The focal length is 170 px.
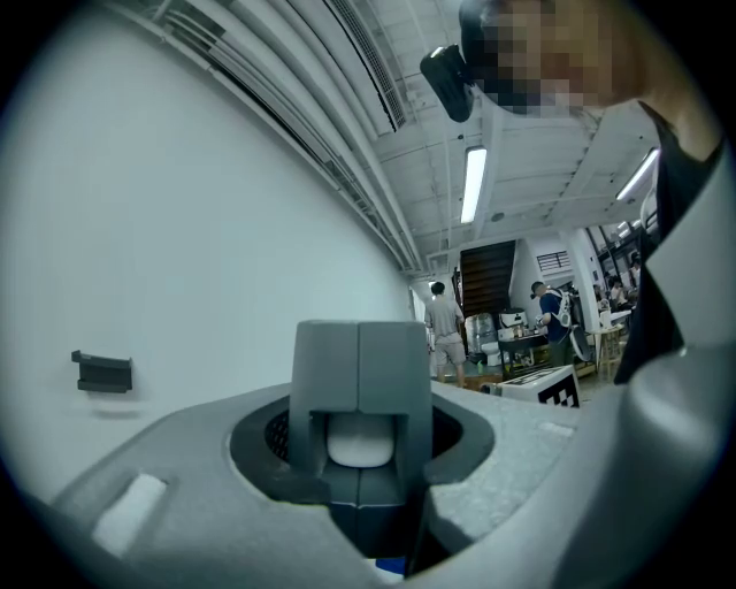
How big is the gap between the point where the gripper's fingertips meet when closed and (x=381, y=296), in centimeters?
216.5

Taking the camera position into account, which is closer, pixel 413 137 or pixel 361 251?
pixel 413 137

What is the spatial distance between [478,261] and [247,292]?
4074 mm

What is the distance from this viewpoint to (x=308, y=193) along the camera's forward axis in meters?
1.221

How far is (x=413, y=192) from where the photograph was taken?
1.970 m

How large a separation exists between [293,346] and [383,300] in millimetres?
1620

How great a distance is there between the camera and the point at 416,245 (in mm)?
3273

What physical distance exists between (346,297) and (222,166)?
1224 mm

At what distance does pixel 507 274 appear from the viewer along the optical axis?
3.274 meters

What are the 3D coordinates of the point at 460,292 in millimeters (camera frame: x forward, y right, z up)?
(3988, 2445, -30)

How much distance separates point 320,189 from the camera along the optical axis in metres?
1.380

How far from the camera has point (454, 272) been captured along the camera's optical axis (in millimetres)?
4010

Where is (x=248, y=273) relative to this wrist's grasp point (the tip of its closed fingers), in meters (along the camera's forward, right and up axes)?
(0.599, -0.521, 0.137)

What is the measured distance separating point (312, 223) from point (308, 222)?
37 mm

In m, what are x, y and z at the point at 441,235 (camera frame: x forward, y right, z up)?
(2.908, 1.425, 1.020)

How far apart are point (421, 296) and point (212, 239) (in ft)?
15.656

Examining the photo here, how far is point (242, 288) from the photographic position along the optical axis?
26.18 inches

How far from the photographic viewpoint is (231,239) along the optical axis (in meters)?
0.643

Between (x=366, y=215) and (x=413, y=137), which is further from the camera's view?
(x=366, y=215)

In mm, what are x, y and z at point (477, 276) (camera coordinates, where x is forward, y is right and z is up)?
(3562, 2654, 343)

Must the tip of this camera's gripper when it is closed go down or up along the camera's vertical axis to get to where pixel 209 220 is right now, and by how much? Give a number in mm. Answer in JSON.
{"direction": "up", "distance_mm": 348}

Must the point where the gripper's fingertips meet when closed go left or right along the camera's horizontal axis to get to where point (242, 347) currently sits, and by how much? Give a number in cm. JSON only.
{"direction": "left", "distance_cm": 49.7}

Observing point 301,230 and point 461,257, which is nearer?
point 301,230

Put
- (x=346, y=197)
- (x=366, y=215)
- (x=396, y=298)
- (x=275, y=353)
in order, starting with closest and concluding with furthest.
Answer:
(x=275, y=353), (x=346, y=197), (x=366, y=215), (x=396, y=298)

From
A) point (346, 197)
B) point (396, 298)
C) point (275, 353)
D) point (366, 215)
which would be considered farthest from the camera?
point (396, 298)

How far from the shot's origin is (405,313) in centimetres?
339.6

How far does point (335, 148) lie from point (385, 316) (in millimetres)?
1940
